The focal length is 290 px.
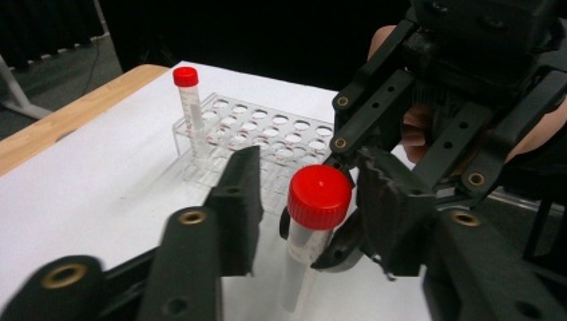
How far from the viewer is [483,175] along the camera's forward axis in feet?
0.346

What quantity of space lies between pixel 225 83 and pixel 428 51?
1.373 feet

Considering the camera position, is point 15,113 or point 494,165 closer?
point 494,165

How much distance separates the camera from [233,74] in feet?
1.750

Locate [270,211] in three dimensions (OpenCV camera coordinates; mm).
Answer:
(-12, 54, 301)

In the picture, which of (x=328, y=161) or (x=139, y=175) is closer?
(x=328, y=161)

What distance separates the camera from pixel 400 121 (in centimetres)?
15.1

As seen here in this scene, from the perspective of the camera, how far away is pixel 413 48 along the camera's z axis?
135 mm

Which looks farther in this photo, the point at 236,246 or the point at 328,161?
the point at 328,161

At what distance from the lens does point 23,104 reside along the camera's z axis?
4.578 feet

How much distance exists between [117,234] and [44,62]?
223.3cm

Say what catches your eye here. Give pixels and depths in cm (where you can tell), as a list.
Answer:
- clear rack (268, 138)
- red cap (320, 195): 9.3 cm

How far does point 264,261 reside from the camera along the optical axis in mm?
259

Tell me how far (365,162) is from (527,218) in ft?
4.587

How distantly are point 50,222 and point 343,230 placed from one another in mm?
300

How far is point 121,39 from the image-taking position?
127.2 cm

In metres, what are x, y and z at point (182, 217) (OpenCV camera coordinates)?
(-0.025, 0.014, 0.073)

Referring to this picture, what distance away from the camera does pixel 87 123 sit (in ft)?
1.318
